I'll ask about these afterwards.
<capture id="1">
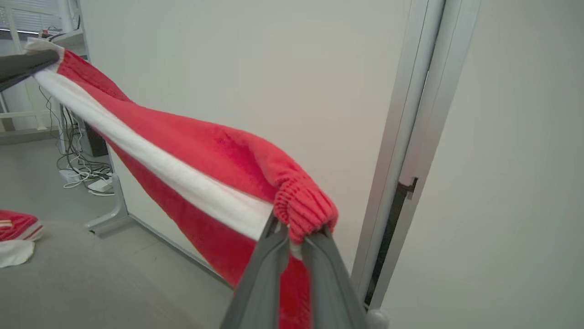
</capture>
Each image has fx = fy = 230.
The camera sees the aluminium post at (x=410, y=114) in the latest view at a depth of 11.6 inches.
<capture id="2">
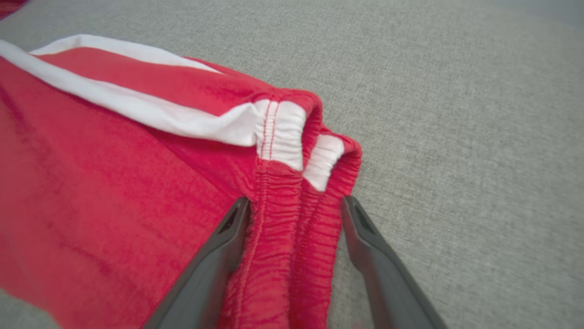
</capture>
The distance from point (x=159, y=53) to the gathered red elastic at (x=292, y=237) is 4.9 inches.
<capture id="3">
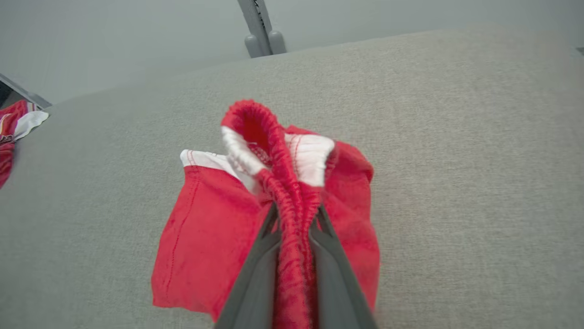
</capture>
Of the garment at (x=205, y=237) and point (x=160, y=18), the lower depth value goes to the garment at (x=205, y=237).
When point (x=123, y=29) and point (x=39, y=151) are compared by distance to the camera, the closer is point (x=39, y=151).
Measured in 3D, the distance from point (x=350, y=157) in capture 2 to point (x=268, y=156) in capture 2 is 1.6 inches.
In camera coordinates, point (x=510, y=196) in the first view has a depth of 10.4 inches.
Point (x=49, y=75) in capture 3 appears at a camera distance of 30.3 inches.
